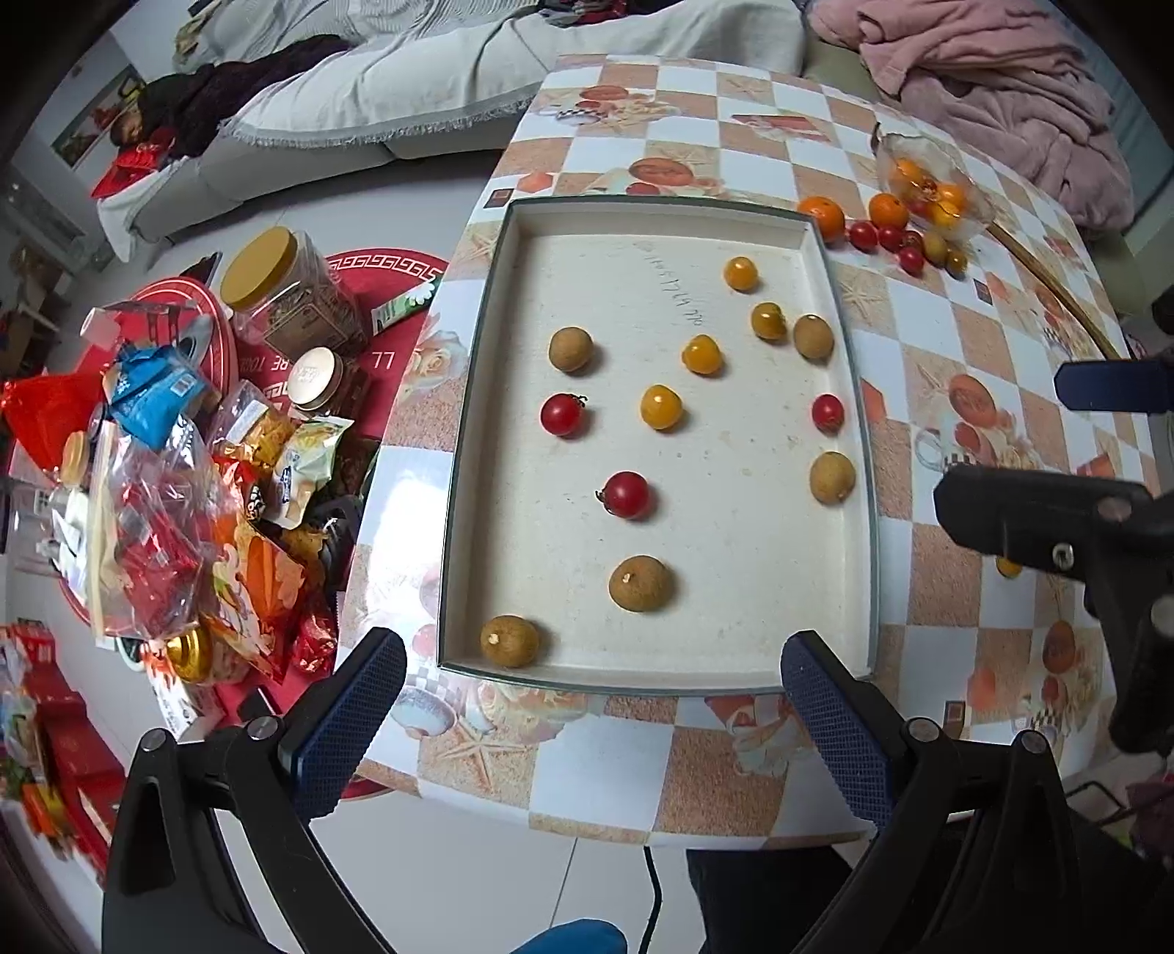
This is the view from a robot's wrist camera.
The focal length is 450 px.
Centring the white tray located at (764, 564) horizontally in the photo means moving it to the left.
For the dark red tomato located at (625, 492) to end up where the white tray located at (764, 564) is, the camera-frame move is 7 cm right, 4 cm down and 1 cm forward.
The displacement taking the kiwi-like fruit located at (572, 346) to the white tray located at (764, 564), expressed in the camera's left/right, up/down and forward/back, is 10 cm right, 12 cm down and 1 cm back.
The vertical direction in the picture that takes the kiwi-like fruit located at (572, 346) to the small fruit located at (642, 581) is down.
